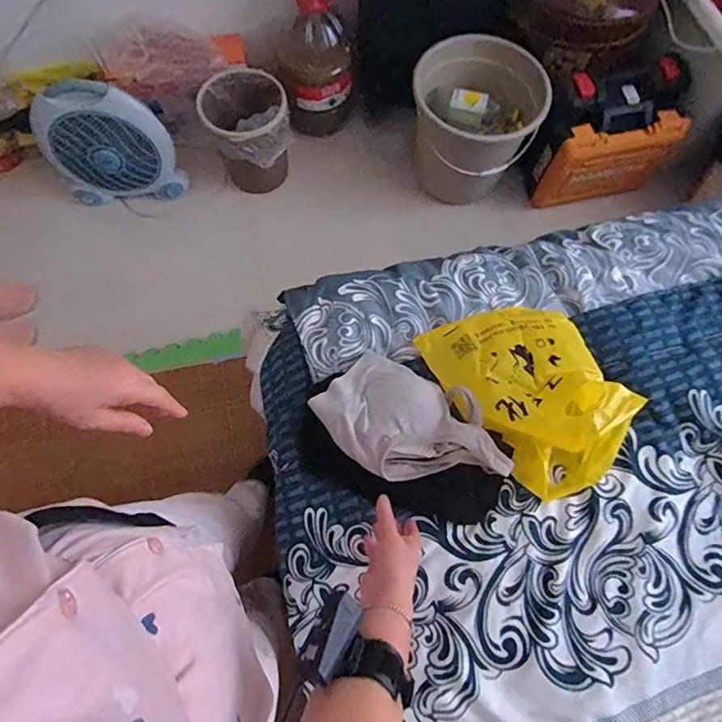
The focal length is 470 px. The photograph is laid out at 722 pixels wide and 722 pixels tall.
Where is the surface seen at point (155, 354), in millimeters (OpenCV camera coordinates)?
(-604, -20, 1382)

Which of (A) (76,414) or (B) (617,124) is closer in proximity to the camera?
(A) (76,414)

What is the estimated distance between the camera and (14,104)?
1478 mm

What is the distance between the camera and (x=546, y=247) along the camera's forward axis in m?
0.830

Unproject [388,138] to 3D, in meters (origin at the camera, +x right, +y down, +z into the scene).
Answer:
(0.093, -0.746, 1.572)

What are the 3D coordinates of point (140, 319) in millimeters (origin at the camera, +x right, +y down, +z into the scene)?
(-869, -164, 1850)

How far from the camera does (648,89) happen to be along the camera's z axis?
1347 millimetres

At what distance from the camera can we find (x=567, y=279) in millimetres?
799

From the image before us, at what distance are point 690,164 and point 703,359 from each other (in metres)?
1.103

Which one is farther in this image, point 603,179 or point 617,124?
point 603,179

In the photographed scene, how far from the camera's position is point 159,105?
1.514 m

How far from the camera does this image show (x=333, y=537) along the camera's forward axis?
666 mm

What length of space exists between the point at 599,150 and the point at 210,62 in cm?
120.6

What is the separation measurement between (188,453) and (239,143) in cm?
89.1

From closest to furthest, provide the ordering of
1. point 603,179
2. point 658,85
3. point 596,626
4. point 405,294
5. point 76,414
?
1. point 76,414
2. point 596,626
3. point 405,294
4. point 658,85
5. point 603,179

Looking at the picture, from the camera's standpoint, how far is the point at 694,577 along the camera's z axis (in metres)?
0.645

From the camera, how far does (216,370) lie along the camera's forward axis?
133.8 cm

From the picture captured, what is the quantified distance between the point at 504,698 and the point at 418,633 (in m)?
0.130

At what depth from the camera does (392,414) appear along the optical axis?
64.0 cm

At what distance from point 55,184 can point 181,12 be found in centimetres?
73.1

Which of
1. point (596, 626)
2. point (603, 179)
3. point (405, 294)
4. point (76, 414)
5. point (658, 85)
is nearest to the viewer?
point (76, 414)

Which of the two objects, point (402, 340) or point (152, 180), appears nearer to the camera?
point (402, 340)

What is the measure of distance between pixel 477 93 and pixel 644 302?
0.948 m
